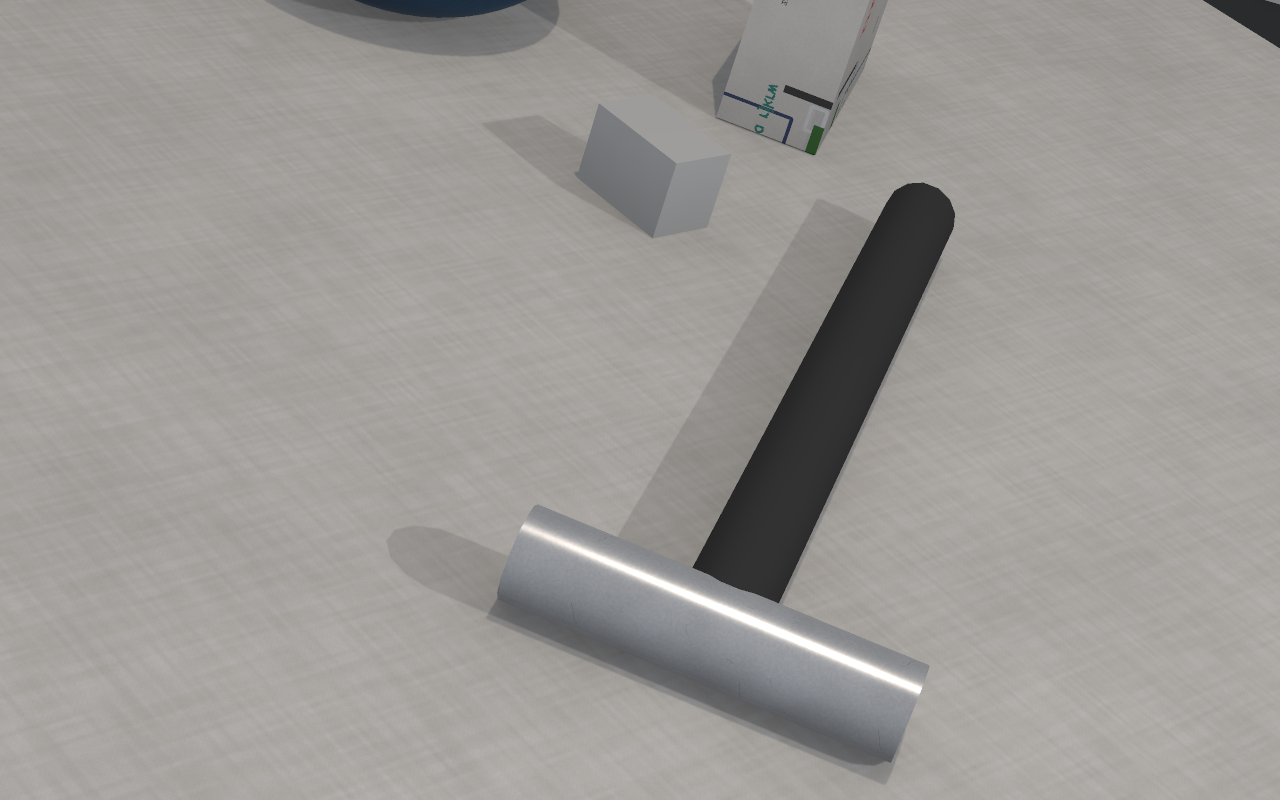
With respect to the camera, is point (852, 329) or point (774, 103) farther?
point (774, 103)

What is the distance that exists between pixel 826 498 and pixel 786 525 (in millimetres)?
38

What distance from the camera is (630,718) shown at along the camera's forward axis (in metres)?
0.68

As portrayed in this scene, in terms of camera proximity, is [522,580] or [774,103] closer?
[522,580]

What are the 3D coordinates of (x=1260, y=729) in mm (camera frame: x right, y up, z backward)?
(174, -92, -751)

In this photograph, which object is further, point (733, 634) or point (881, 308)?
point (881, 308)

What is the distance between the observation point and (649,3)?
105.7 centimetres

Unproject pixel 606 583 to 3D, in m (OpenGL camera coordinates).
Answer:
(-0.009, -0.047, -0.685)

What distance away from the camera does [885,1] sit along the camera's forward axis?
1031 mm

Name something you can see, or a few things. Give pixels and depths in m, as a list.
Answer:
- block (653, 165): 0.888 m

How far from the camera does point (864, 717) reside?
678 mm

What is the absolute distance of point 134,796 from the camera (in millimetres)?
605

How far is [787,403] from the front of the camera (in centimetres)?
78.7

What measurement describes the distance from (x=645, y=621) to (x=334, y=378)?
13.9cm

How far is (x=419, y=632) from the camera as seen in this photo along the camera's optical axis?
68.3cm

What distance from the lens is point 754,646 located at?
2.233 ft

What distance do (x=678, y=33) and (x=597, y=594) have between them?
1.328ft

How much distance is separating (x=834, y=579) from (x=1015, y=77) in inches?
15.74
